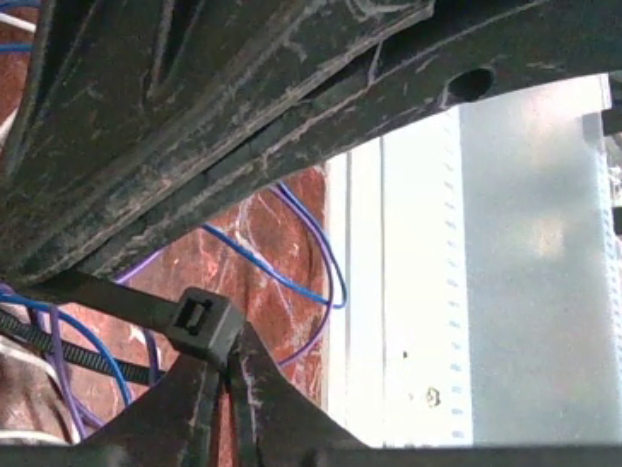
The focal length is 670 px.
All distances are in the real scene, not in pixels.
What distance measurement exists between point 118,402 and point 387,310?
0.498ft

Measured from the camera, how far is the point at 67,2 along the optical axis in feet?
0.344

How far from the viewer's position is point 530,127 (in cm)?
52.2

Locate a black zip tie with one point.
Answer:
[200,324]

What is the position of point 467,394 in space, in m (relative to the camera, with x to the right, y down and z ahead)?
(0.078, 0.082, 0.349)

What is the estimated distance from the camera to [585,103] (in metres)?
0.683

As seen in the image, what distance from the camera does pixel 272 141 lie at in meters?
0.100

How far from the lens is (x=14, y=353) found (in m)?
0.152

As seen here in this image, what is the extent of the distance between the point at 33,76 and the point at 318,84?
0.045 m

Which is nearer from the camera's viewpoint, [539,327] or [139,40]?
[139,40]

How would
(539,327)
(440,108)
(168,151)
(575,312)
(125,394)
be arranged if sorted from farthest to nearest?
(575,312)
(539,327)
(125,394)
(440,108)
(168,151)

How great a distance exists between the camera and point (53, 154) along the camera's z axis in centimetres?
9.7

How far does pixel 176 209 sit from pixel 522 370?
1.200ft

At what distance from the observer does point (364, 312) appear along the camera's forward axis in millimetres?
288

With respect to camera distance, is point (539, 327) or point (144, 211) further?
point (539, 327)

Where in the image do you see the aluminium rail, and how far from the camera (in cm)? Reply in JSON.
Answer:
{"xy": [448, 281], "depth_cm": 35.8}

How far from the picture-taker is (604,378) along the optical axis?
577 mm

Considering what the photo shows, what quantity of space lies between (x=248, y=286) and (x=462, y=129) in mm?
224

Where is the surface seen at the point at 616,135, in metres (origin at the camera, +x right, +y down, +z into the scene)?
(0.310, -0.099, 0.728)
